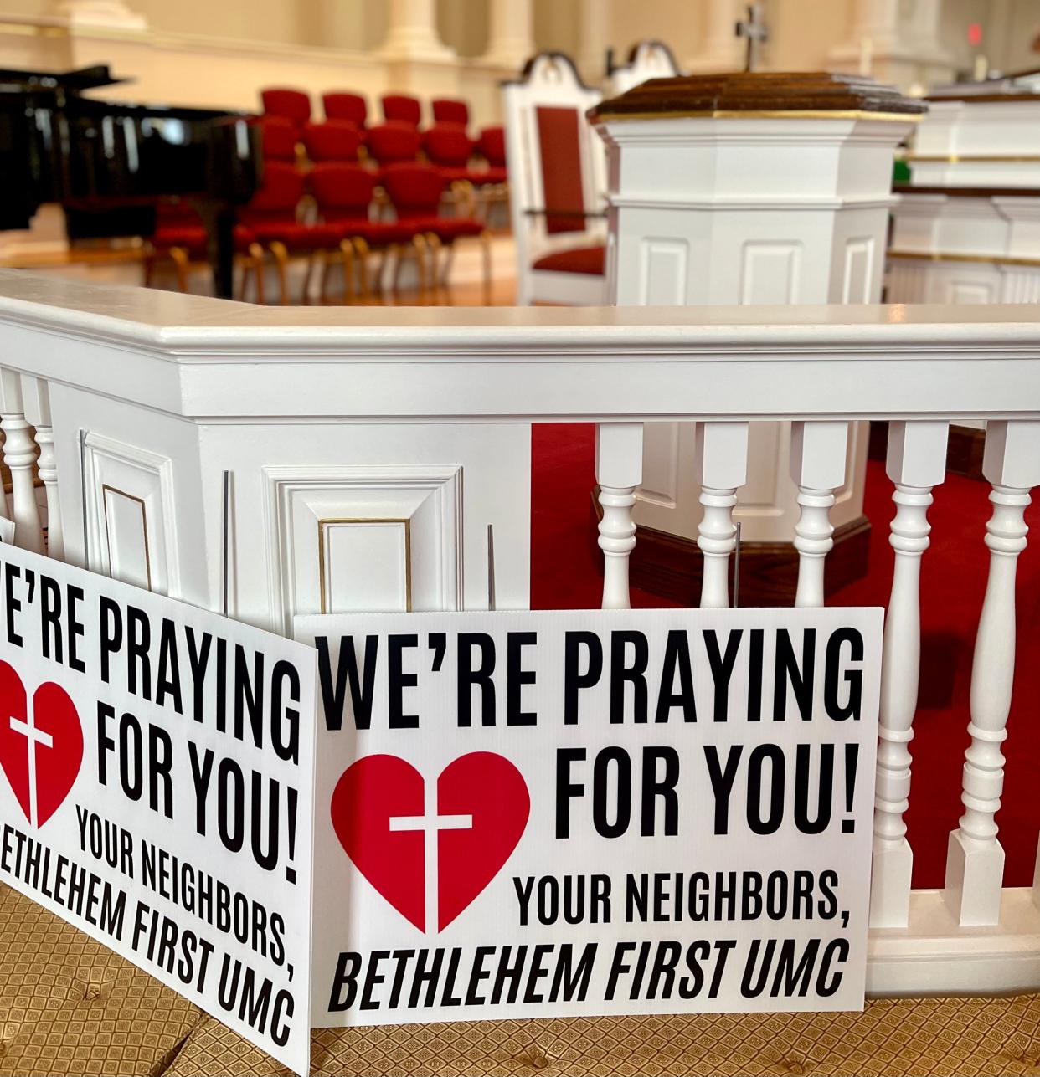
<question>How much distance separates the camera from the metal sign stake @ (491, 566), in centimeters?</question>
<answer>200.1 centimeters</answer>
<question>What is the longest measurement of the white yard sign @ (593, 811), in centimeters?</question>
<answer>63.9 centimeters</answer>
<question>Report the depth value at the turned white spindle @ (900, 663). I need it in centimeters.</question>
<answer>203.1 centimeters</answer>
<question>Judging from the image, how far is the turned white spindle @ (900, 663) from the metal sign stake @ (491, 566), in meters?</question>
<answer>0.491 meters</answer>
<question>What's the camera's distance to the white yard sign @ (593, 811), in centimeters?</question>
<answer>200.0 centimeters</answer>
